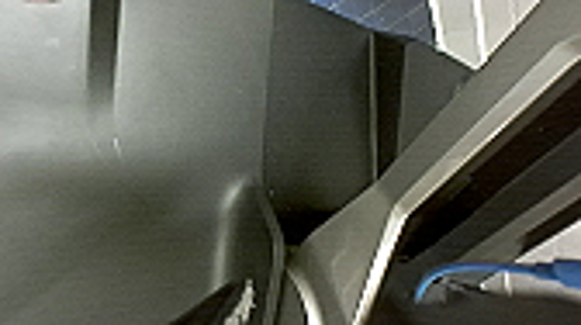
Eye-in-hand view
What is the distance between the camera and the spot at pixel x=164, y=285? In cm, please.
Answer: Approximately 25.4 centimeters.
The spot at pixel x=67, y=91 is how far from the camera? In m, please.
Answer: It's 0.205 meters away.
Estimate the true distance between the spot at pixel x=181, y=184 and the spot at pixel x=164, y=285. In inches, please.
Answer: About 3.3 inches.
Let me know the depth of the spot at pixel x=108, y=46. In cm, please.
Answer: 21.4 centimeters.
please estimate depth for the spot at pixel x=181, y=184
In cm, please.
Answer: About 25.4 centimeters.
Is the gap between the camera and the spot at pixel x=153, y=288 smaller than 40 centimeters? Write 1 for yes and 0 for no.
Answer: 1
